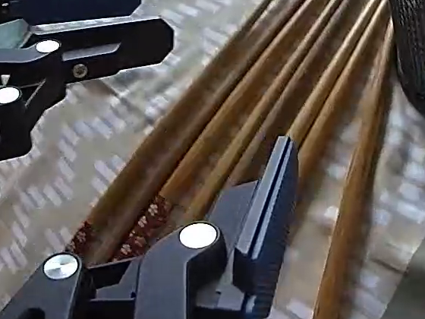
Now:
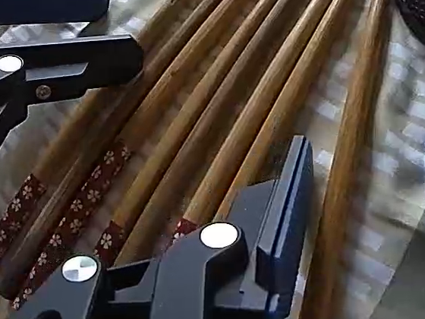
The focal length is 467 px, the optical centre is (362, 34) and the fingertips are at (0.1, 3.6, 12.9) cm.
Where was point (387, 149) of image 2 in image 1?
[383, 205]
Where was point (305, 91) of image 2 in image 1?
[317, 153]
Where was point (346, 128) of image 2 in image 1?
[350, 186]
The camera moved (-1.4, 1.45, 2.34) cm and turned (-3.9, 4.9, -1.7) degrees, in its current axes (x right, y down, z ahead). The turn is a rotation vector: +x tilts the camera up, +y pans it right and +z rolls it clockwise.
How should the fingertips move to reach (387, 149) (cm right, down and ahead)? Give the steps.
Same point in image 1: (383, 205)
Lens distortion: small
With the camera's turn undone = (383, 205) rotated by (3.9, -4.9, 1.7) degrees = (338, 170)
Parallax in x = 338 - 387 = -49 px
Pixels from centre = 338 - 362 = -24 px
Depth = (focal length · move right - pixels from centre · move ahead) / parallax = (467 · (-1.4) - (-24) · 2.34) / (-49) = (-653.8 - (-56.16)) / (-49) = -597.64 / (-49) = 12.2 cm
Right of the camera = (x - centre x) · depth / focal length = (387 - 362) · 12.2 / 467 = 0.7 cm
Down from the camera = (y - centre y) · depth / focal length = (149 - 34) · 12.2 / 467 = 3.0 cm
From the fingertips = (right, down, depth) - fingertips = (0.7, 3.0, 12.2) - (0.1, 3.6, 12.9) = (0.6, -0.6, -0.7) cm
Between the fingers? yes
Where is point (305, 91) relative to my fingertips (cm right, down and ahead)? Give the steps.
Same point in image 1: (317, 153)
Lens distortion: small
With the camera's turn undone = (317, 153) rotated by (3.9, -4.9, 1.7) degrees = (274, 119)
Parallax in x = 274 - 305 = -31 px
Pixels from centre = 274 - 362 = -88 px
Depth = (focal length · move right - pixels from centre · move ahead) / parallax = (467 · (-1.4) - (-88) · 2.34) / (-31) = (-653.8 - (-205.92)) / (-31) = -447.88 / (-31) = 14.4 cm
Right of the camera = (x - centre x) · depth / focal length = (305 - 362) · 14.4 / 467 = -1.8 cm
Down from the camera = (y - centre y) · depth / focal length = (91 - 34) · 14.4 / 467 = 1.8 cm
From the fingertips = (right, down, depth) - fingertips = (-1.8, 1.8, 14.4) - (0.1, 3.6, 12.9) = (-1.9, -1.8, 1.5) cm
Between the fingers? no
